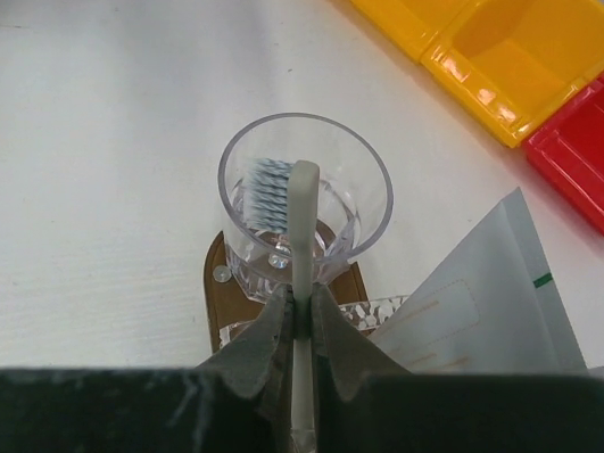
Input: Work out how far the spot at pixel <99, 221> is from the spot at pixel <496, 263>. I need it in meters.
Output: 0.262 meters
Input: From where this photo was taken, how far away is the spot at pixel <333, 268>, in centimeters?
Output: 22.0 centimeters
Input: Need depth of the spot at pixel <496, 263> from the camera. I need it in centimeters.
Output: 11.9 centimeters
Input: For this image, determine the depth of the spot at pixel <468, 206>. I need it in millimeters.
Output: 371 millimeters
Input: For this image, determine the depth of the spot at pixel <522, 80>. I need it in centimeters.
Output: 46.7 centimeters
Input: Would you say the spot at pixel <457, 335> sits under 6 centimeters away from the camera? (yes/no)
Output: No
